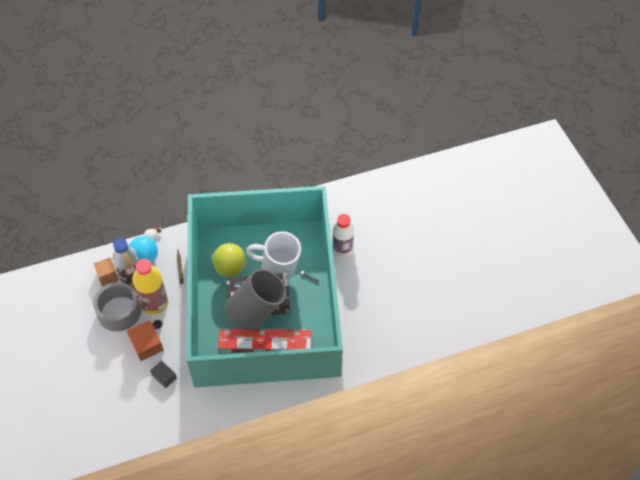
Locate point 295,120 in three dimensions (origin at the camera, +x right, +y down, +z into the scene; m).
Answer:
(-0.090, -0.439, 3.216)

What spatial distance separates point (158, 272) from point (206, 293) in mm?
138

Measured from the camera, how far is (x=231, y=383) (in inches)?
69.62

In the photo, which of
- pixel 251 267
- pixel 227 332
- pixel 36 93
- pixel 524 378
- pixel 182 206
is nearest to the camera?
pixel 524 378

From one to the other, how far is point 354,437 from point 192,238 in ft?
2.093

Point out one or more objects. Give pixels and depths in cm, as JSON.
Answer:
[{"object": "box", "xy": [262, 340], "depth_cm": 178.6}]

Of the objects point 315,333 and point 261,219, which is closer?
point 315,333

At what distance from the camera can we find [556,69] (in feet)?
11.028

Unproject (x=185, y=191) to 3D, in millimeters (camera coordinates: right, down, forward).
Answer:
(-466, -168, 3032)

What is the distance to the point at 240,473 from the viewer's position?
1.359 m

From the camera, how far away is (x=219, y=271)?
6.066 feet

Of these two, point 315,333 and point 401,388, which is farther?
point 315,333

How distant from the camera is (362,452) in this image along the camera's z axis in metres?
1.474

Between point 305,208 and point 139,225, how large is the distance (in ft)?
3.768

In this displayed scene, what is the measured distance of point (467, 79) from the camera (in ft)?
10.932

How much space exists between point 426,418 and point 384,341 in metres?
0.393

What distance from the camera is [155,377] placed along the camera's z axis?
1.770 metres

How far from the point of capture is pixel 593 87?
10.851ft
